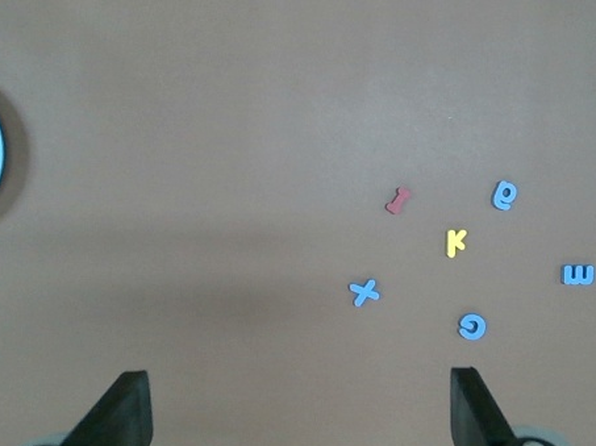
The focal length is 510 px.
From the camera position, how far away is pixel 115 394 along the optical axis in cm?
13.9

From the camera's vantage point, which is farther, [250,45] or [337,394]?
[337,394]

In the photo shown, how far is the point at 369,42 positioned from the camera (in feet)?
1.937

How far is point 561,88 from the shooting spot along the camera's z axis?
58.3cm

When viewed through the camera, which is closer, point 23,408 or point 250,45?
point 250,45

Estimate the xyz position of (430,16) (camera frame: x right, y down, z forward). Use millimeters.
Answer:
(158, -247, 583)

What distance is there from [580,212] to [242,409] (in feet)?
1.584

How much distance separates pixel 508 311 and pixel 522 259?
0.066 metres

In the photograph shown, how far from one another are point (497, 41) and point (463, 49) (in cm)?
4.3

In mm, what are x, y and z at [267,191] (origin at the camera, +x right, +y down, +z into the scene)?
(-36, -39, 617)

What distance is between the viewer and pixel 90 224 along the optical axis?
2.079ft

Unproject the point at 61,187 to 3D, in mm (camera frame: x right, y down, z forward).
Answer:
(-284, -44, 631)

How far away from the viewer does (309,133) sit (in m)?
0.607

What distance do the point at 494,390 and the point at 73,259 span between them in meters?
0.542

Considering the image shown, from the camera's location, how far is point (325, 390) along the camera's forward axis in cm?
64.2

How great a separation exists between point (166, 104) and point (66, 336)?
12.16 inches

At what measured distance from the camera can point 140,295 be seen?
0.641 m

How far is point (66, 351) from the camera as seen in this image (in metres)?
0.654

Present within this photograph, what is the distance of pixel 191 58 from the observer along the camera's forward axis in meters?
0.604

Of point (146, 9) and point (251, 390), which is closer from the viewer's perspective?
point (146, 9)

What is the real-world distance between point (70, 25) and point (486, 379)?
0.663m
